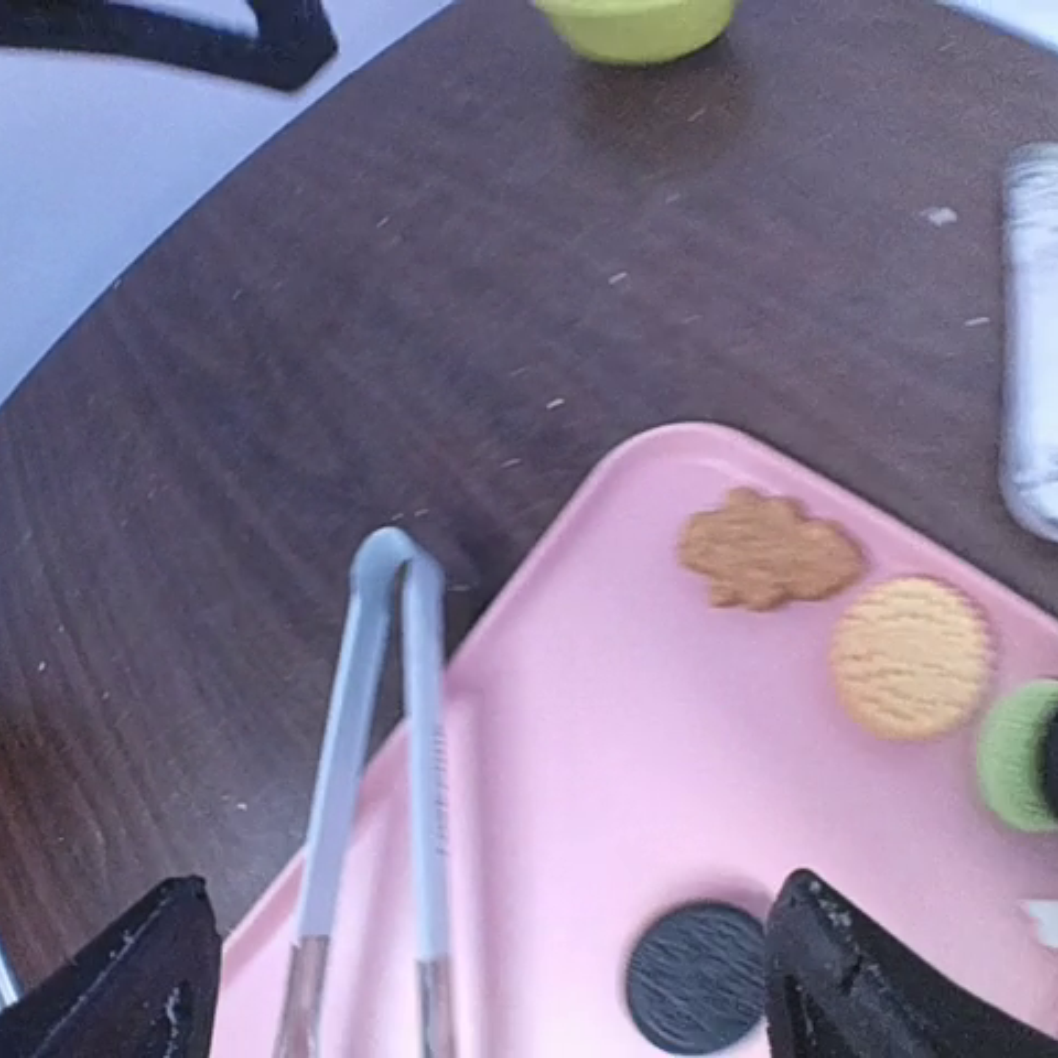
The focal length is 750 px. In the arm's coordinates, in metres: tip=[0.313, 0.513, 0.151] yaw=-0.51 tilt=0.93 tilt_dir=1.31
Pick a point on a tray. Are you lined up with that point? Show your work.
Tray: at (653, 750)
Going straight down, the gripper lands at: (628, 894)
Error right in the picture ≈ 0.011 m
Error up in the picture ≈ 0.043 m
Picture right, in the arm's axes = (cos(yaw), sin(yaw)) = (cos(-0.51), sin(-0.51)) = (0.873, -0.488)
Picture up, in the arm's axes = (-sin(yaw), cos(yaw)) = (0.488, 0.873)
Move = error right × picture right + error up × picture up = 0.011 × (0.873, -0.488) + 0.043 × (0.488, 0.873) = (0.031, 0.032) m
New position = tip + move = (0.313, 0.513) + (0.031, 0.032) = (0.344, 0.545) m
Distance to move = √(0.031² + 0.032²) = 0.045 m
Lined up (within 0.02 m)? 0.045 ≥ 0.02, so no
